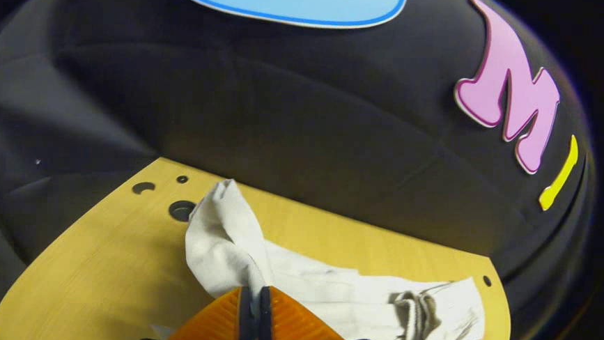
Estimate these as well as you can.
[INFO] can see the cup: NO
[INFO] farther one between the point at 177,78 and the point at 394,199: the point at 394,199
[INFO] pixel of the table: 105,283
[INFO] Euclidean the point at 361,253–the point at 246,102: 365 mm
